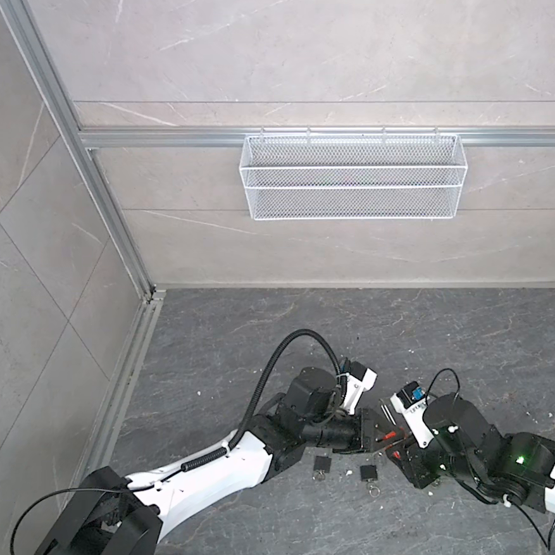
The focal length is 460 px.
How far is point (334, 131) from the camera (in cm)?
91.6
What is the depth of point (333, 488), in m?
0.89
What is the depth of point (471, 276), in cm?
125.6
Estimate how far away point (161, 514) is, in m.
0.45
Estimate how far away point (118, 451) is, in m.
0.94
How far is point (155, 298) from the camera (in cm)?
124.4
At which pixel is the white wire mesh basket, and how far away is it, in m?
(286, 183), 1.023 m
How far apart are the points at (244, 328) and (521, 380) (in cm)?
67.2
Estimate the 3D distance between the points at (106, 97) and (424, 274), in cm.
81.9
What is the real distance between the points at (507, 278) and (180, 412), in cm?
90.4
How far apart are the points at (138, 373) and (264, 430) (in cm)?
57.4
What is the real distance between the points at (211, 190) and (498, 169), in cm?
64.2
